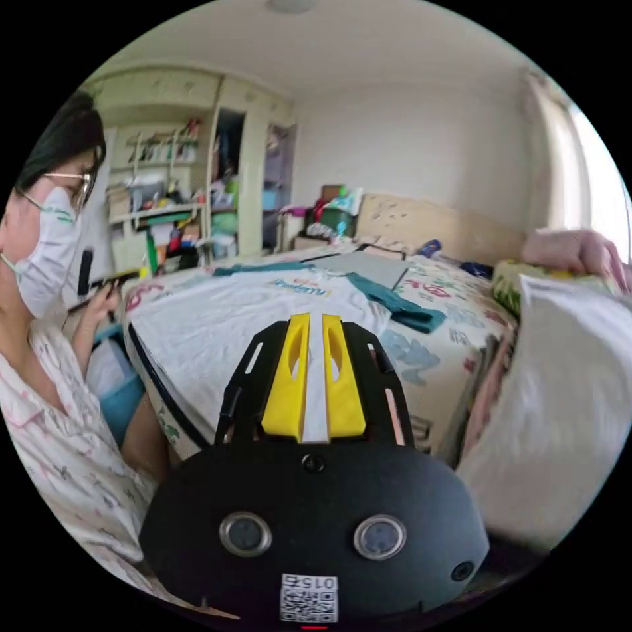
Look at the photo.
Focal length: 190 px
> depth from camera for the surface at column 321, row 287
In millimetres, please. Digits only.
714
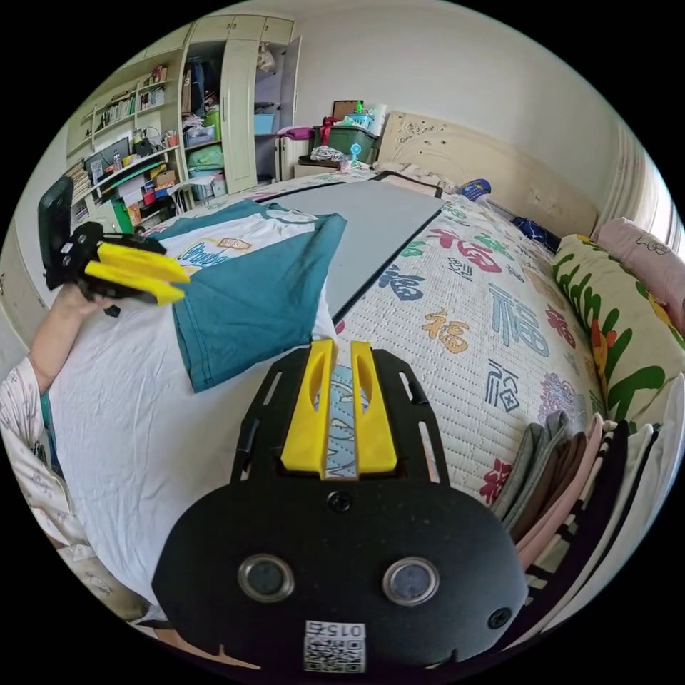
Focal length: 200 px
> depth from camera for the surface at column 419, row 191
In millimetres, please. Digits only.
1163
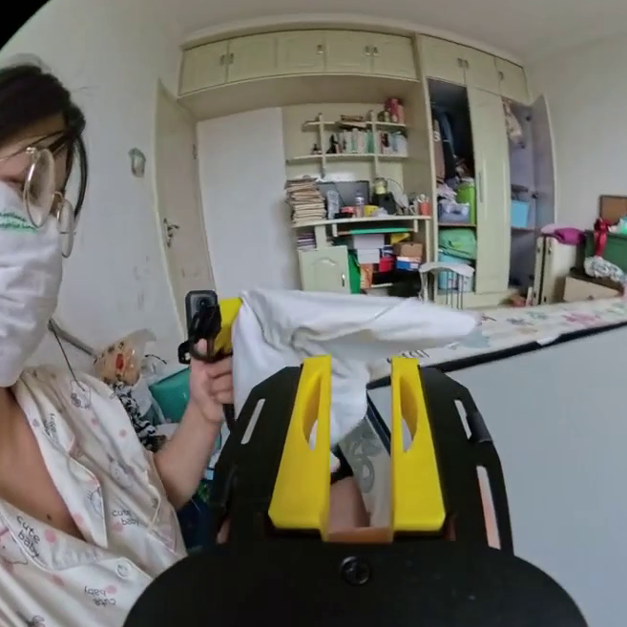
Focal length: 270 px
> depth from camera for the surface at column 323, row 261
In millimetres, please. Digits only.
2991
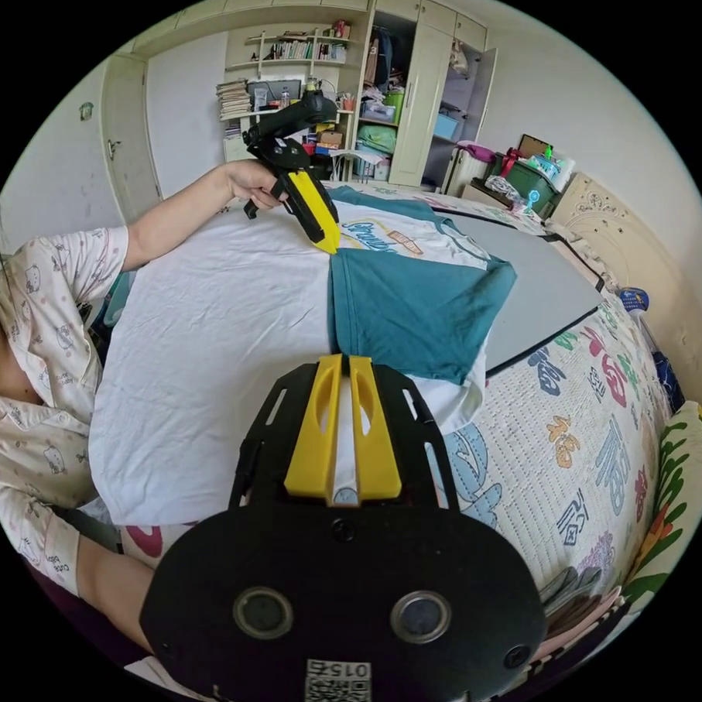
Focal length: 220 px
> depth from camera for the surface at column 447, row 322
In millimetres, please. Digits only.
306
